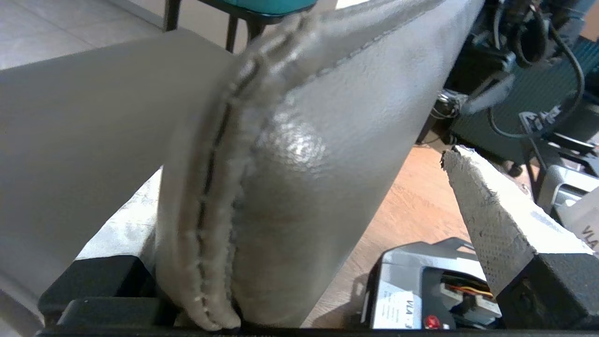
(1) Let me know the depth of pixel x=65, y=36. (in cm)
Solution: Its depth is about 148.6 centimetres.
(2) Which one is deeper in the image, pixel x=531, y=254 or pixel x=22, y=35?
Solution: Pixel x=22, y=35, by depth.
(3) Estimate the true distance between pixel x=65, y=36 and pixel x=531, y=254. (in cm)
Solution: Straight line: 197.3 centimetres.
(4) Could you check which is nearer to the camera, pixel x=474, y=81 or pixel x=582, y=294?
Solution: pixel x=582, y=294
